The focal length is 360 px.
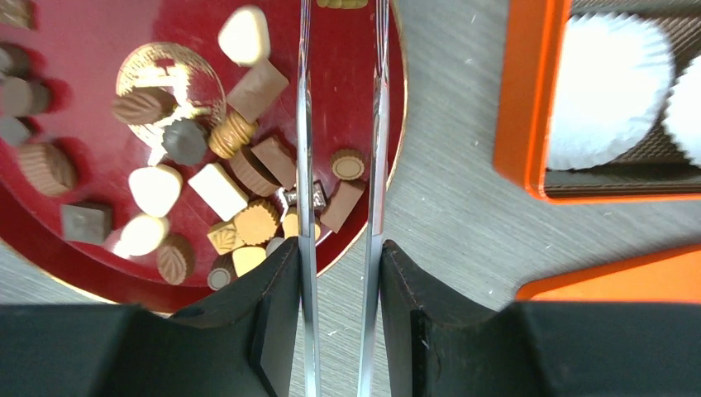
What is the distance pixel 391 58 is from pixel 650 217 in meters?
0.23

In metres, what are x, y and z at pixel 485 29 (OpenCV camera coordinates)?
(0.088, -0.110, 0.224)

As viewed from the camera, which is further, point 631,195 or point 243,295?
point 631,195

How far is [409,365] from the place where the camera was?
0.08 meters

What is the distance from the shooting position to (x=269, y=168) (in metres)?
0.23

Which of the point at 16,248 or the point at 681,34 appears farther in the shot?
the point at 16,248

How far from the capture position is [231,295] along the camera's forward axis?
0.283 feet

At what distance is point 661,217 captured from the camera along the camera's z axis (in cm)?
26.6

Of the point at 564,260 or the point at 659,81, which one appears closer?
the point at 659,81

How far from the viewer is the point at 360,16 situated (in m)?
0.22

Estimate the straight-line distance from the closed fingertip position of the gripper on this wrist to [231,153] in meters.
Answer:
0.12

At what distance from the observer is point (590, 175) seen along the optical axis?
0.733ft

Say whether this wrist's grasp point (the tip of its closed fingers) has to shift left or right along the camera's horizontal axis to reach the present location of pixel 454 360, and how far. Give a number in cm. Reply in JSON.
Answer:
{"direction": "right", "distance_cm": 1.8}

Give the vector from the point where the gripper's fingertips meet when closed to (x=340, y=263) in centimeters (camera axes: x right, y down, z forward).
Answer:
(-0.1, 2.9, 12.8)

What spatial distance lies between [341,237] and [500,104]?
13.8cm

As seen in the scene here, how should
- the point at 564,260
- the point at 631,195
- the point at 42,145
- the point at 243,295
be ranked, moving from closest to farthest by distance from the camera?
the point at 243,295, the point at 631,195, the point at 42,145, the point at 564,260

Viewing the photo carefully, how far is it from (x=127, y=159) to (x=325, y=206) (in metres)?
0.14

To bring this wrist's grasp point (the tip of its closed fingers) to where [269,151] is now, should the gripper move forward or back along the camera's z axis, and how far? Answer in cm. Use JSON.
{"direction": "forward", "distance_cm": 7.5}

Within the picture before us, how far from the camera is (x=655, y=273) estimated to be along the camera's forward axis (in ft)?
0.88

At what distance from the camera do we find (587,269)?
0.28 metres

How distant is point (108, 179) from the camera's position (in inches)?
9.90

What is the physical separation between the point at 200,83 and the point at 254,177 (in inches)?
2.78

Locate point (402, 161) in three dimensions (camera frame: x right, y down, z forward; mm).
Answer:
(40, -29, 252)

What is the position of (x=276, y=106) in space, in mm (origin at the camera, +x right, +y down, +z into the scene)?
(-46, -64, 235)

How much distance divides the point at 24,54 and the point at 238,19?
0.462 feet

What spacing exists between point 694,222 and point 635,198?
12.2 cm

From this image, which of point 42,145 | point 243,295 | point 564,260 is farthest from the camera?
point 564,260
